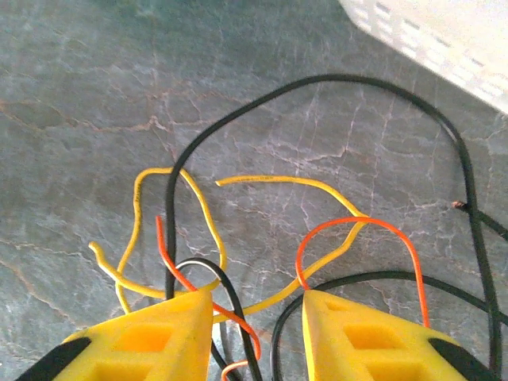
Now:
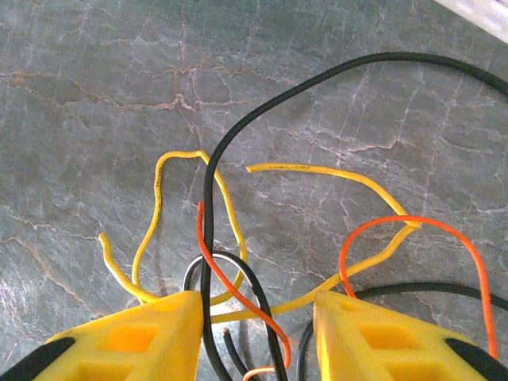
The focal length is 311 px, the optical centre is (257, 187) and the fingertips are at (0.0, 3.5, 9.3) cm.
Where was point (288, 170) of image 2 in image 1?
[254, 180]
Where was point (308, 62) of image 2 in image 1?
[267, 84]
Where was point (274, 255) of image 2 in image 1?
[245, 257]
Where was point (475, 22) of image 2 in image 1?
[399, 50]
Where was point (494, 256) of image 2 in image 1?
[431, 244]
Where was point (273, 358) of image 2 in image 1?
[246, 354]
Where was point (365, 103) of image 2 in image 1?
[317, 118]
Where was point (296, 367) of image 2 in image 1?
[270, 359]
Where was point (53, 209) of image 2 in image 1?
[36, 229]
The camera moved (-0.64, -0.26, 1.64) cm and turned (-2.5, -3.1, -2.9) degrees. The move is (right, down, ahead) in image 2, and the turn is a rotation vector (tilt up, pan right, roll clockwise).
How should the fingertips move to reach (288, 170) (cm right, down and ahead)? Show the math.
In image 1: (254, 180)
Lens distortion: small
Corrected for the turn = (254, 180) rotated by (2.5, 3.1, 2.9) degrees = (272, 167)
Shift in x = 272 - 288 = -16 px
Pixels from centre = 272 - 257 = 15 px
Depth = (focal length · move right - pixels from centre · move ahead) / shift = (311 · (-0.64) - 15 · 1.64) / (-16) = (-199.04 - 24.6) / (-16) = -223.64 / (-16) = 14.0 cm
Right of the camera = (x - centre x) · depth / focal length = (288 - 257) · 14.0 / 311 = 1.4 cm
Down from the camera = (y - centre y) · depth / focal length = (170 - 187) · 14.0 / 311 = -0.8 cm
Offset = (right, down, depth) - fingertips = (1.4, -0.8, 14.0) - (0.0, 3.5, 9.3) = (1.4, -4.3, 4.7) cm
Between the fingers? no
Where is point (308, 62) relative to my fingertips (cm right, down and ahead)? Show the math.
In image 1: (267, 84)
Lens distortion: small
Corrected for the turn = (267, 84) rotated by (2.5, 3.1, 2.9) degrees = (290, 69)
Shift in x = 290 - 308 = -18 px
Pixels from centre = 290 - 257 = 33 px
Depth = (focal length · move right - pixels from centre · move ahead) / shift = (311 · (-0.64) - 33 · 1.64) / (-18) = (-199.04 - 54.12) / (-18) = -253.16 / (-18) = 14.1 cm
Right of the camera = (x - centre x) · depth / focal length = (308 - 257) · 14.1 / 311 = 2.3 cm
Down from the camera = (y - centre y) · depth / focal length = (62 - 187) · 14.1 / 311 = -5.7 cm
Offset = (right, down, depth) - fingertips = (2.3, -5.7, 14.1) - (0.0, 3.5, 9.3) = (2.3, -9.2, 4.8) cm
Between the fingers? no
